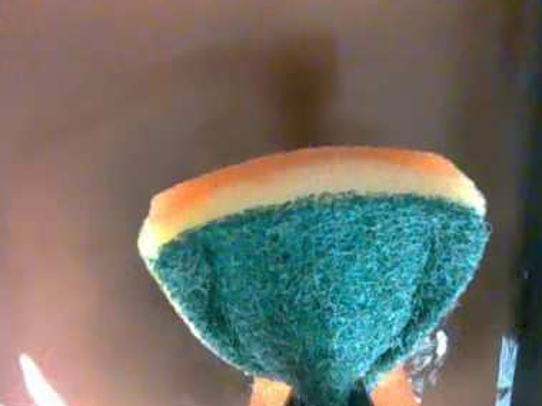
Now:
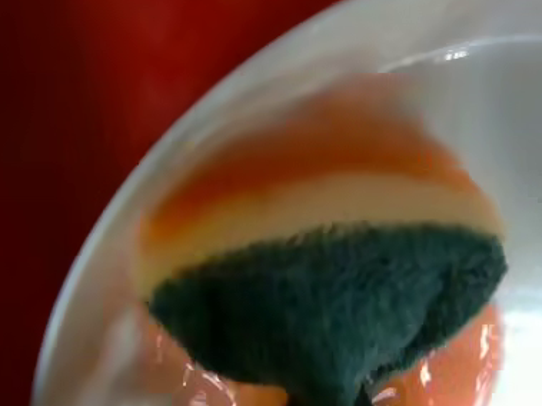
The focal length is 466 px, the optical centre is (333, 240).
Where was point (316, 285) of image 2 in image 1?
moved
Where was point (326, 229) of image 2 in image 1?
moved
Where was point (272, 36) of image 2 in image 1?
out of view
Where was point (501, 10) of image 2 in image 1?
out of view
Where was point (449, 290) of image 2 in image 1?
moved
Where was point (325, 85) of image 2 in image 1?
out of view
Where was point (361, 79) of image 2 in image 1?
out of view
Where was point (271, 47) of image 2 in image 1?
out of view
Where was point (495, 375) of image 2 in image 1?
out of view
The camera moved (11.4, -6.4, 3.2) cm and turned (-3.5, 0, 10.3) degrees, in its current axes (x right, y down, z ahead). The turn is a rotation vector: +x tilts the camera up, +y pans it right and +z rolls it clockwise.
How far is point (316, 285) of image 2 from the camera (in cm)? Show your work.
Same point in image 1: it moved, so can't triangulate
Depth ~ 7.8 cm
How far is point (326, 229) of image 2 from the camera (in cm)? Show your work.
Same point in image 1: it moved, so can't triangulate
Depth ~ 8.1 cm
